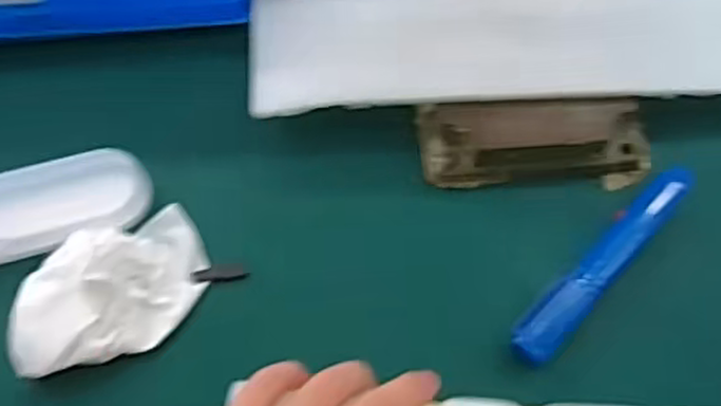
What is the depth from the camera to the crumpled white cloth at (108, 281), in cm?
41.5
